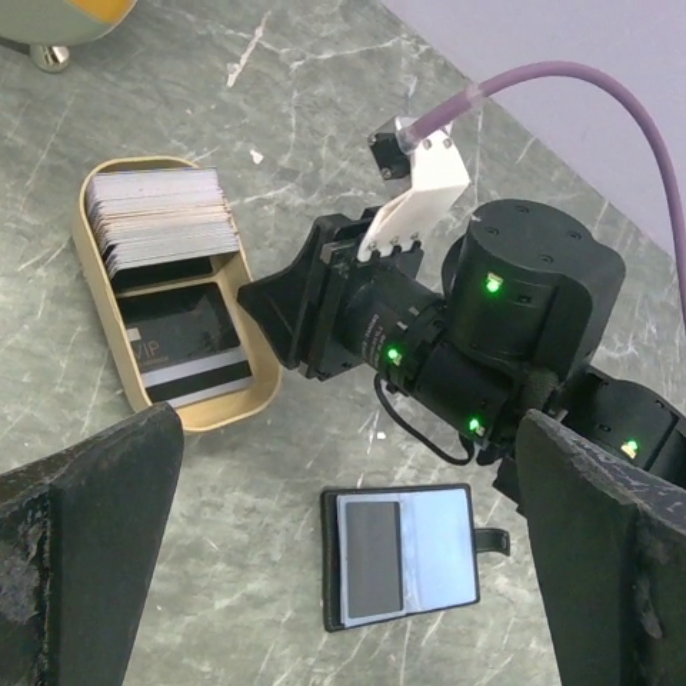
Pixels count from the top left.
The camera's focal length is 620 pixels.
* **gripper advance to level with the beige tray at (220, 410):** 0.17m
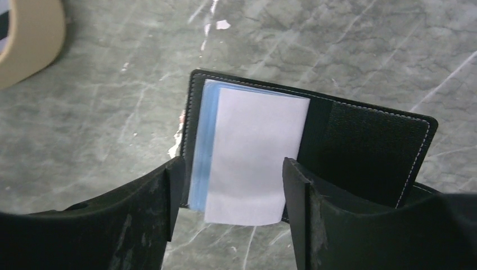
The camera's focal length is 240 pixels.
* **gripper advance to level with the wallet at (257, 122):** 0.03m
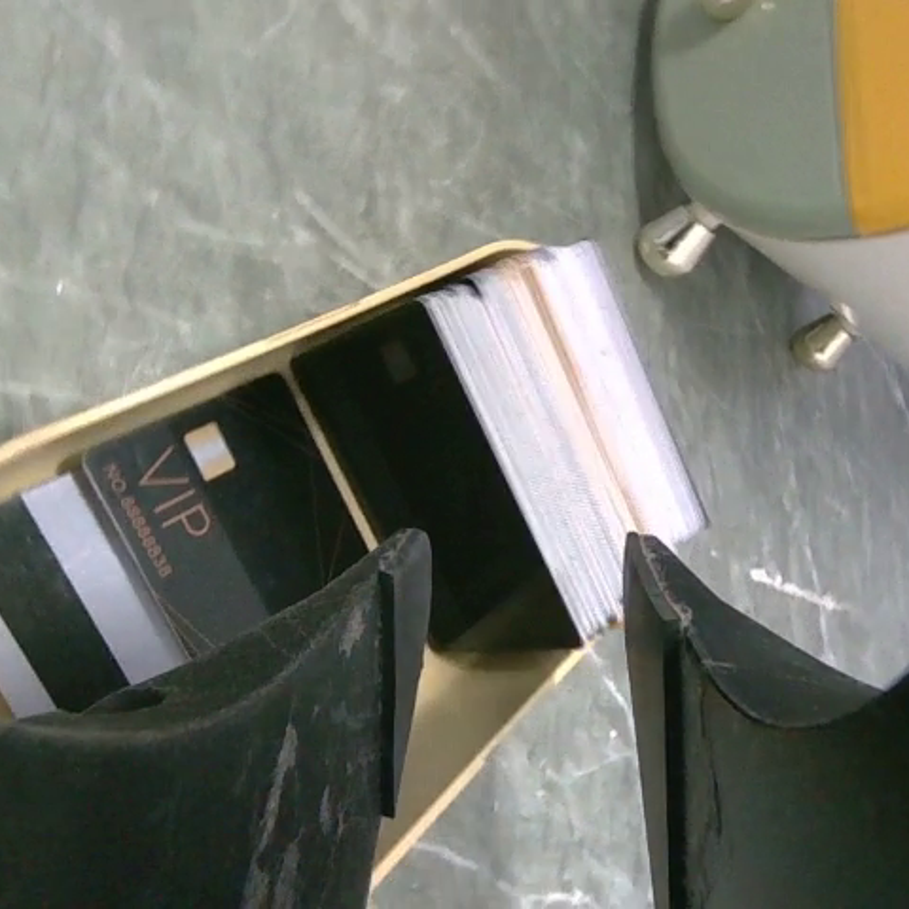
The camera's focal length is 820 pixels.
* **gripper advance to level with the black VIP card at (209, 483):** 0.03m
